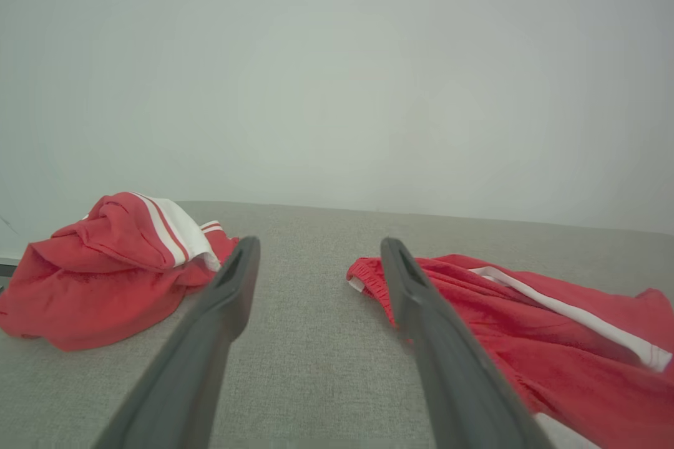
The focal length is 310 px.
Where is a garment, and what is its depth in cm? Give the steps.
Position in the image: (105, 278)
Edges: (78, 221), (146, 327)
Size in the image = √((146 − 78)² + (327 − 221)²) = 126 px
True size ≈ 10.0 cm
Distance from the camera = focal length × true size / size in the image = 310 × 10.0 / 126 = 24.6 cm
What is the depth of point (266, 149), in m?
0.636
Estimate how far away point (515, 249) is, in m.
0.399
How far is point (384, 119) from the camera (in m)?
0.605
